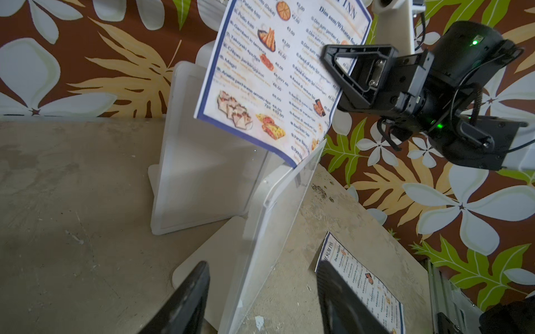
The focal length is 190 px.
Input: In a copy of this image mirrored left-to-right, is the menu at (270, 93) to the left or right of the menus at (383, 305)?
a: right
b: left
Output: a
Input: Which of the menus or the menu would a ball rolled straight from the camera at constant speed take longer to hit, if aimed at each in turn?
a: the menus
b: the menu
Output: a
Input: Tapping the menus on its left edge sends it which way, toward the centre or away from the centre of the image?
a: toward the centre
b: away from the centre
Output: b
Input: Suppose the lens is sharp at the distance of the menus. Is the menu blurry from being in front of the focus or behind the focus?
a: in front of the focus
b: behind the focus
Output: a
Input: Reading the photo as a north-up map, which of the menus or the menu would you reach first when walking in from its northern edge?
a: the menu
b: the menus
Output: a
